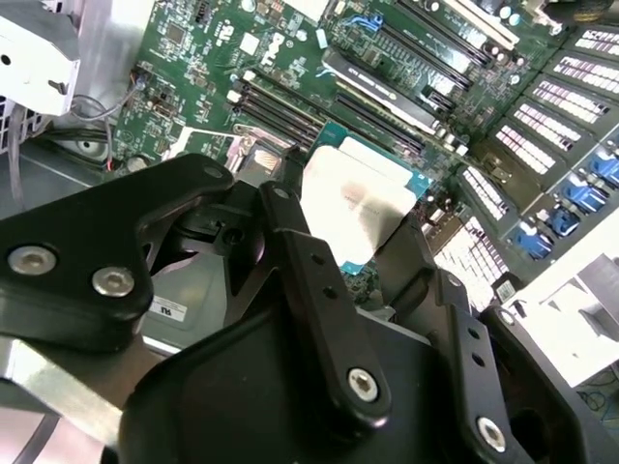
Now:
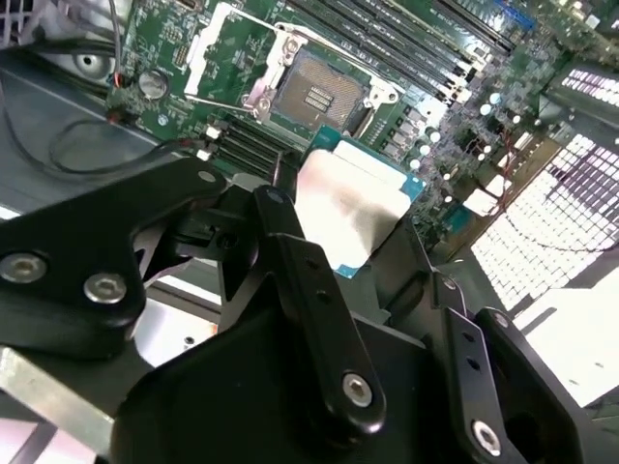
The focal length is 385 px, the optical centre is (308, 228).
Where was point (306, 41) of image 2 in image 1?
[258, 139]
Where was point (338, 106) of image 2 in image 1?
hidden
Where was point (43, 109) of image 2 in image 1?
[51, 189]
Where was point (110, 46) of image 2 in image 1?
[104, 135]
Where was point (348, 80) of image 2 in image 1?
hidden
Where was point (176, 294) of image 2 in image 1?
[148, 348]
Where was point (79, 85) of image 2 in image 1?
[80, 162]
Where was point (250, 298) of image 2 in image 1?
on the gripper
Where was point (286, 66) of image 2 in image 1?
[244, 156]
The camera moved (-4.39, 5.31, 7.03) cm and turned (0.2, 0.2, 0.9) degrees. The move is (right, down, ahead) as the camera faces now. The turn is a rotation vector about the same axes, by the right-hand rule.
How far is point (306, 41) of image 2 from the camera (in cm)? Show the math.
Same point in image 1: (258, 139)
Lens distortion: small
With the camera's turn undone = (258, 139) rotated by (-0.2, -0.2, -0.9) degrees = (255, 141)
Parallax in y = 141 − 41 = 100 px
Pixels from centre = 141 − 228 = -87 px
Depth = (focal length × move down − pixels from centre × move ahead) / parallax = (385 × 5.31 − (-87) × 7.03) / 100 = (2044.35 − (-611.61)) / 100 = 2655.96 / 100 = 26.6 cm
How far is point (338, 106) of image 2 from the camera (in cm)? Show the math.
Same point in image 1: hidden, so can't triangulate
Depth by eye ≈ 28.7 cm
